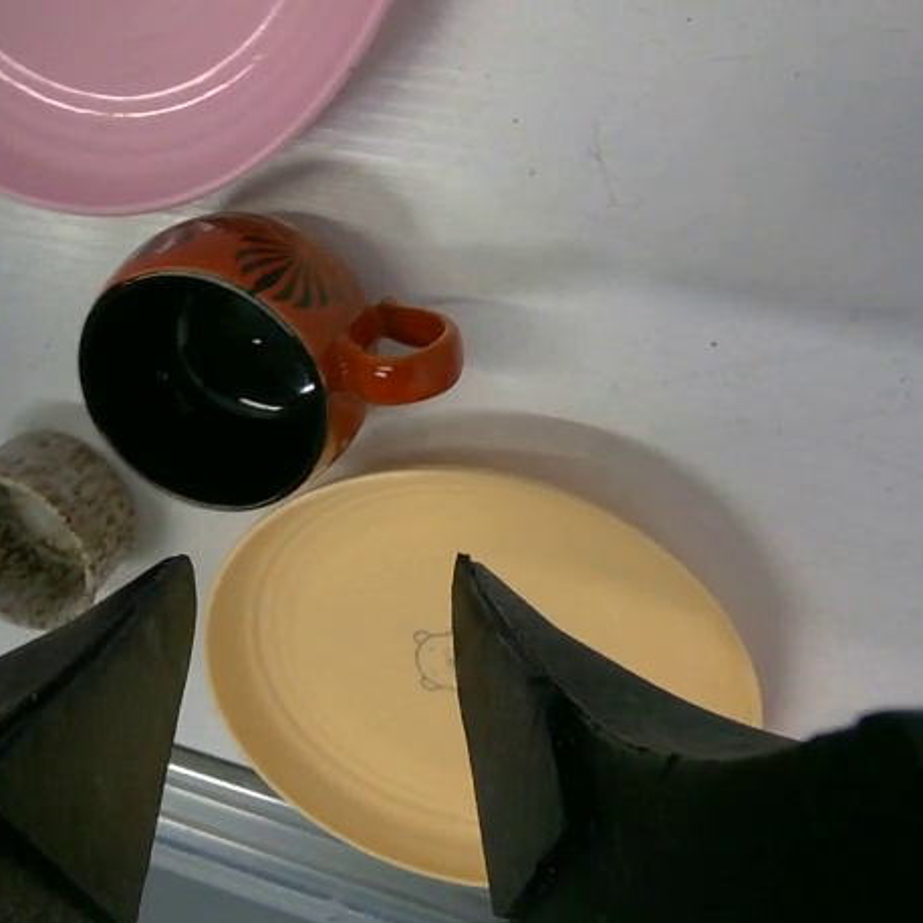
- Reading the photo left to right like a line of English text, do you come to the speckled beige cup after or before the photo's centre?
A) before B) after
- A)
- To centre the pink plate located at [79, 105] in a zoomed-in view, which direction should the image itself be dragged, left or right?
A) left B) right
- B)
